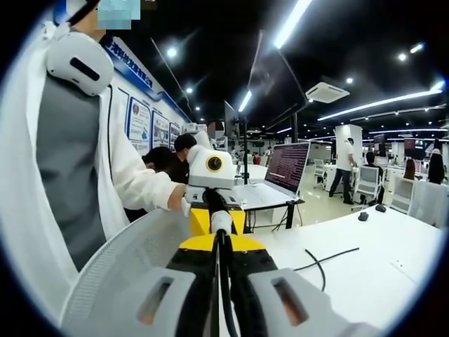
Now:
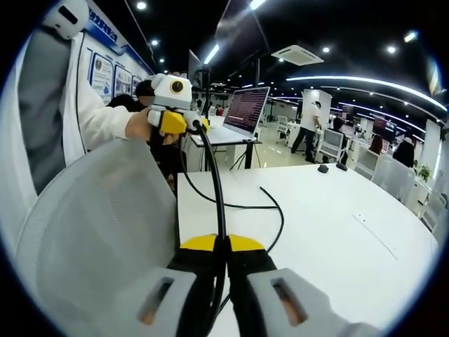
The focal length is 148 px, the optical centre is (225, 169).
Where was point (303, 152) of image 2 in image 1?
[341, 194]
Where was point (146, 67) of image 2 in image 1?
[182, 114]
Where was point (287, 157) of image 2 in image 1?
[325, 202]
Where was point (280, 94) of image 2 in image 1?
[314, 135]
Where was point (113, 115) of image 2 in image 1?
[154, 184]
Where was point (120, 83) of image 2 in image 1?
[158, 129]
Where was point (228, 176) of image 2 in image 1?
[270, 238]
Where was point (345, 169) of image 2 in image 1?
[384, 210]
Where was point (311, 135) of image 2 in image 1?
[347, 175]
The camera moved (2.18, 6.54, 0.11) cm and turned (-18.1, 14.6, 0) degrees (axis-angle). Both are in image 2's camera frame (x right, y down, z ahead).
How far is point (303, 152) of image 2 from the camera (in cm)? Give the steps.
In image 1: (341, 194)
Lens distortion: too large to triangulate
Estimated depth ≈ 396.5 cm
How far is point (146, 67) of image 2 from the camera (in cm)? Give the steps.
In image 1: (182, 114)
Lens distortion: too large to triangulate
Estimated depth ≈ 278.4 cm
